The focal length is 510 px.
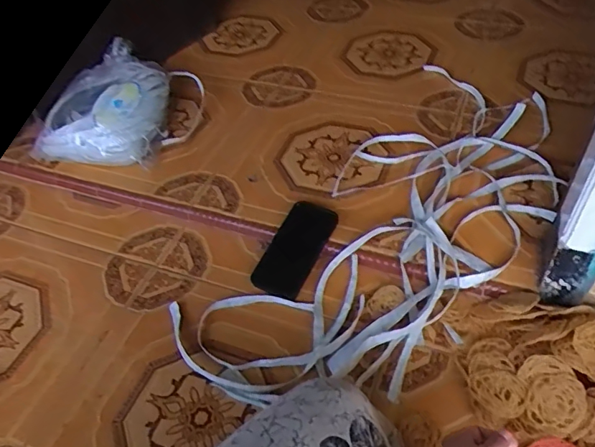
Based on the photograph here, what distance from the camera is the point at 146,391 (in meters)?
0.692

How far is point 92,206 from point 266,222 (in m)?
0.334

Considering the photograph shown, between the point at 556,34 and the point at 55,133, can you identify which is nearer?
the point at 55,133

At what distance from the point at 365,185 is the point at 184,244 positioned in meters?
0.336

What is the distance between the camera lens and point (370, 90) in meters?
1.152

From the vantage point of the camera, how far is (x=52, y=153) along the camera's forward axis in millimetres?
940

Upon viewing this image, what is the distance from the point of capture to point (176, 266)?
33.23 inches

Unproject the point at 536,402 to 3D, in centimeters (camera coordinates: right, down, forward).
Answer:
(28.7, 21.5, 61.4)

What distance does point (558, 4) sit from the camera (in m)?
1.416

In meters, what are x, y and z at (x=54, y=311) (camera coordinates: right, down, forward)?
(-0.376, 0.136, 0.792)

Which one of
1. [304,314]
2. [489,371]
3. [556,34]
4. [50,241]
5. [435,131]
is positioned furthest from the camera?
[556,34]

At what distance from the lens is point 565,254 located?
26.69 inches

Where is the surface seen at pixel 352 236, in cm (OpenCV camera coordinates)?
(9.2, 2.1, 85.1)

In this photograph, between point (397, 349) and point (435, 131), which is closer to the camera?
point (397, 349)

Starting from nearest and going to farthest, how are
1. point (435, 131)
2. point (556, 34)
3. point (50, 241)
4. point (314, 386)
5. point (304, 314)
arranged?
point (314, 386) < point (304, 314) < point (50, 241) < point (435, 131) < point (556, 34)

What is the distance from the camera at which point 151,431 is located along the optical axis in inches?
25.82

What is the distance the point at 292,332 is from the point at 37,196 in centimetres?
56.9

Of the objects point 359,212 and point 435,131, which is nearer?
point 359,212

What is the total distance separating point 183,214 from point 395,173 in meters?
0.392

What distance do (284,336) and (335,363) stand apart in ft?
0.267

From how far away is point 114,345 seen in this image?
0.737 meters

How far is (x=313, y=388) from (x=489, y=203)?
483mm

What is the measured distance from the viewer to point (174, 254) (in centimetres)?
86.5
